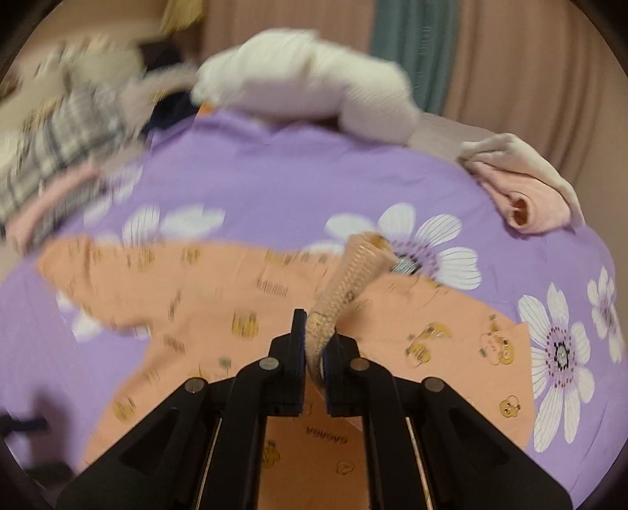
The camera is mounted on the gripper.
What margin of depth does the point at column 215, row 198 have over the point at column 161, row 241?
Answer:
0.076 meters
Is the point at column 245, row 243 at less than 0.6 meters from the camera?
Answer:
yep
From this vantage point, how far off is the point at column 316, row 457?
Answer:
0.127 meters
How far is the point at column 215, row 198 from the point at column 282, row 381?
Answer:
0.346 meters
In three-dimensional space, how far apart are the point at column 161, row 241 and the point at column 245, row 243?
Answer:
0.124 meters
